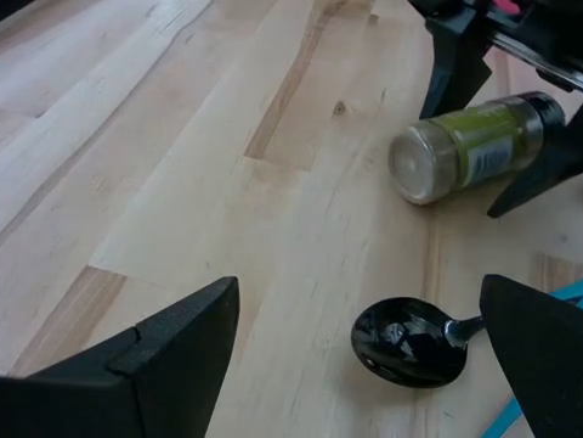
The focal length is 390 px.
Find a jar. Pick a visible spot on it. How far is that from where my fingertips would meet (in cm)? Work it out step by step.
Where the fingertips would meet: pixel (361, 291), depth ≈ 11.0 cm
Jar: pixel (467, 164), depth ≈ 20.8 cm
Forward = object depth - fingertip depth = 20.8 - 11.0 = 9.8 cm
Right of the fingertips ≈ 6.5 cm
Down from the fingertips ≈ -5.0 cm
Total distance = √(forward² + right² + down²) = √(9.8² + 6.5² + (-5.0)²) = 12.8 cm
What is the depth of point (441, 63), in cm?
23.8
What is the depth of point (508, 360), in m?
0.093
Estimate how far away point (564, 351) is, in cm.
7.5
